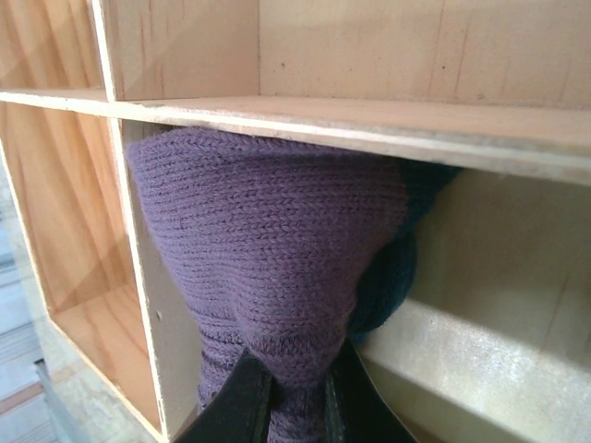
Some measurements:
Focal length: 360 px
How big is the depth gap between pixel (464, 311) and pixel (543, 86), in millimeters? Use a full sentence. -> Along the optical axis, pixel (464, 311) lies beyond pixel (543, 86) by 22 mm.
How far is pixel (281, 64) from pixel (572, 28), in millimeters? Use a full sentence. -> From pixel (281, 64) to pixel (572, 28) it is 66 mm.
Range to pixel (572, 28), in millimeters? Use a full sentence. -> Looking through the camera, pixel (572, 28) is about 64 mm away.
